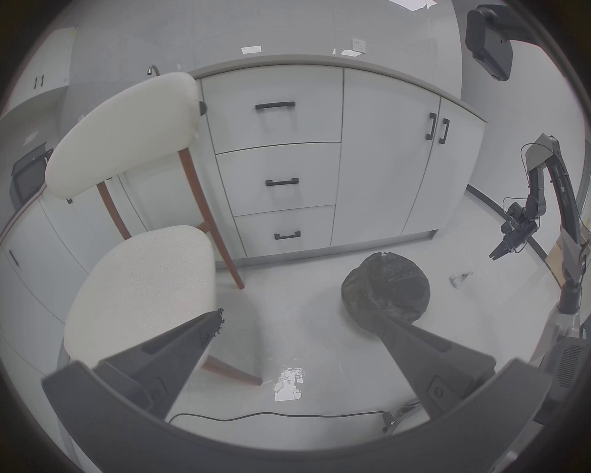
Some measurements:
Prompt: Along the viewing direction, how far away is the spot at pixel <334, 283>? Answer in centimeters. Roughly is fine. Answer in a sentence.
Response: The distance between the lens and the spot at pixel <334, 283> is 71 cm.

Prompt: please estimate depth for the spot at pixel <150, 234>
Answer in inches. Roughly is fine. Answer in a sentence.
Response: The z-distance from the camera to the spot at pixel <150, 234> is 13 in.

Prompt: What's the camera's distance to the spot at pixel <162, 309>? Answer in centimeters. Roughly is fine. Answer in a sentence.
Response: The depth of the spot at pixel <162, 309> is 19 cm.

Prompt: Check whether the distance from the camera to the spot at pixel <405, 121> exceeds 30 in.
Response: No.

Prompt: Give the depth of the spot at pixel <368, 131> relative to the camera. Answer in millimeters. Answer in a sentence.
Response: The distance from the camera to the spot at pixel <368, 131> is 412 mm.

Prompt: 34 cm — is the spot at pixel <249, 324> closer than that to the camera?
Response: No.

